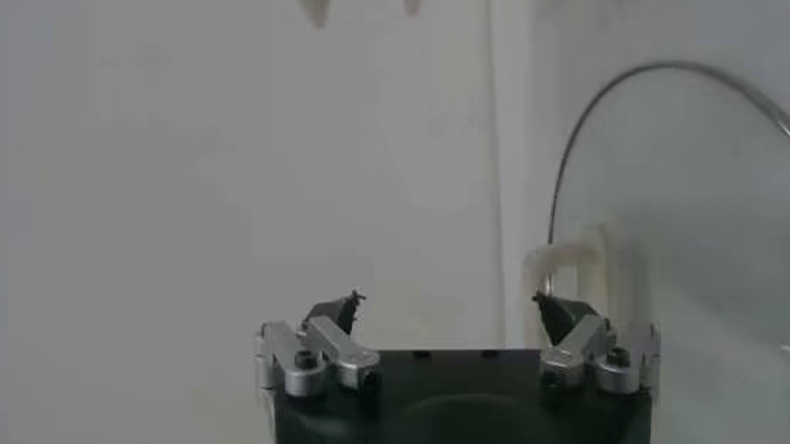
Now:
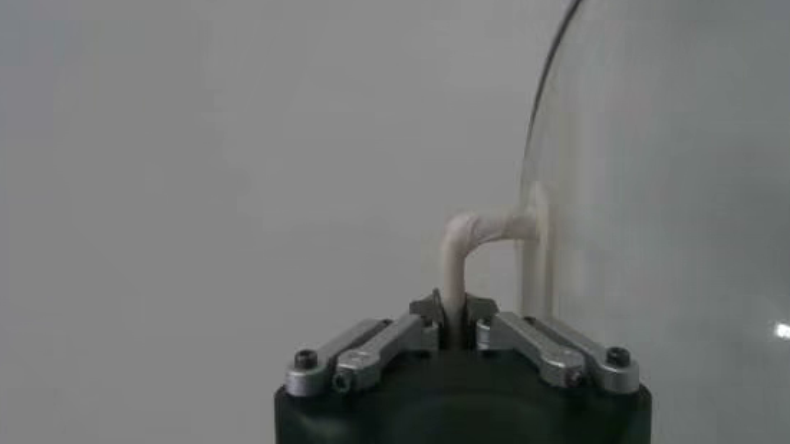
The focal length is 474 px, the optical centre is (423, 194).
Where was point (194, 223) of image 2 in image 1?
[129, 321]
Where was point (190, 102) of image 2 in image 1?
[127, 207]
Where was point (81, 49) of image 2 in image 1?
[20, 163]
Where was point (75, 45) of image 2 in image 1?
[14, 160]
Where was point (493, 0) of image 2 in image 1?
[403, 105]
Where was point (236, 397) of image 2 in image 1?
out of view
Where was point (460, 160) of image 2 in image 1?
[383, 244]
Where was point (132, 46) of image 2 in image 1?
[72, 158]
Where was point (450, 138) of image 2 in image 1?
[372, 226]
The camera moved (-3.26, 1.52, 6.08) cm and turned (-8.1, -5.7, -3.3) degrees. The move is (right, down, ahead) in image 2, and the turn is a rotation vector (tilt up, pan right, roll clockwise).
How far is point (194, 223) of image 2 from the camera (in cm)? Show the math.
In image 1: (129, 321)
Lens distortion: small
Corrected for the turn = (129, 321) rotated by (8.1, 5.7, 3.3) degrees = (192, 232)
Shift in y = 232 - 223 = 9 px, too small to triangulate
Depth: about 50.0 cm
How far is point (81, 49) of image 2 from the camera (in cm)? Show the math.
In image 1: (20, 163)
Lens distortion: small
Corrected for the turn = (20, 163) rotated by (8.1, 5.7, 3.3) degrees = (92, 79)
Shift in y = 79 - 49 = 30 px
Pixels from centre = 79 - 194 = -115 px
Depth = (focal length * move down - pixels from centre * move ahead) / shift = (474 * 1.52 - (-115) * 6.08) / 30 = (720.48 - (-699.2)) / 30 = 1419.68 / 30 = 47.3 cm
